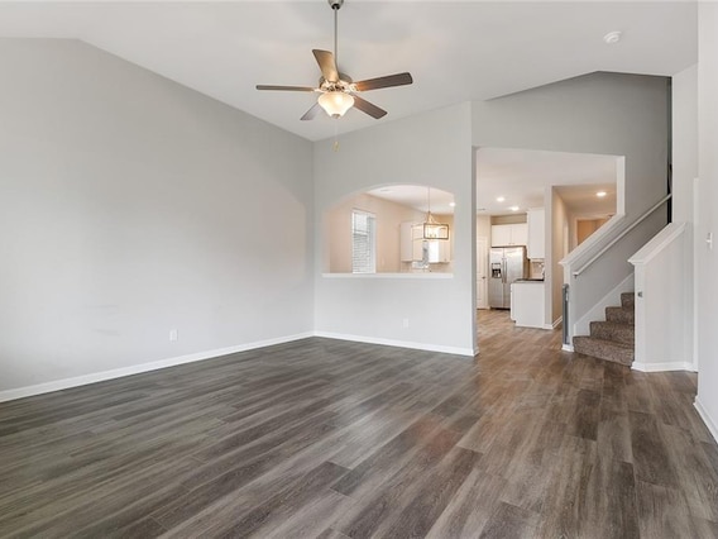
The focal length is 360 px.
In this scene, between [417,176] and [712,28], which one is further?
[417,176]

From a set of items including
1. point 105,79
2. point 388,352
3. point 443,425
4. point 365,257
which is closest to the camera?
point 443,425

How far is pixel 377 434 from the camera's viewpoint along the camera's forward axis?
96.1 inches

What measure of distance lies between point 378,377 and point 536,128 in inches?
151

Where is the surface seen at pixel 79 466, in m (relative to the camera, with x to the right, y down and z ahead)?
(-1.62, 1.14, 2.08)

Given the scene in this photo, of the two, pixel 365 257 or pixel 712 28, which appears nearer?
pixel 712 28

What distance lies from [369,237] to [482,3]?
5.76 m

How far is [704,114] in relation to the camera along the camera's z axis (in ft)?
8.45

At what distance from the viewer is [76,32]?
3.33m

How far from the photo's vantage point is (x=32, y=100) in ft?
10.7

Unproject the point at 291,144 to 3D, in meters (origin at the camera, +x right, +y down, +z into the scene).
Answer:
(-1.09, -2.01, 5.78)

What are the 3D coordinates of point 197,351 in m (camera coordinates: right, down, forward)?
(-2.02, 1.02, 4.50)

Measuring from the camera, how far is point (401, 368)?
13.4 ft

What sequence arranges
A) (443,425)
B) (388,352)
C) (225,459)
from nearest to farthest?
(225,459), (443,425), (388,352)

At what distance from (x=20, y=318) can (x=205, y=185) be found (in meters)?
2.29

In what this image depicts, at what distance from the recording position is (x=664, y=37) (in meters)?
3.27

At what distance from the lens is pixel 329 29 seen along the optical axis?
10.5 feet

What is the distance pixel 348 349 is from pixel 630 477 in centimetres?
355

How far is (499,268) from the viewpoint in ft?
33.1

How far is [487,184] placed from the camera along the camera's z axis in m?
6.78

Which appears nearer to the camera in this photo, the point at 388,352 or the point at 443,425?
the point at 443,425

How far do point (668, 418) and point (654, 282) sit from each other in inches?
71.6

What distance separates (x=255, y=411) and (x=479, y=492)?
1777mm
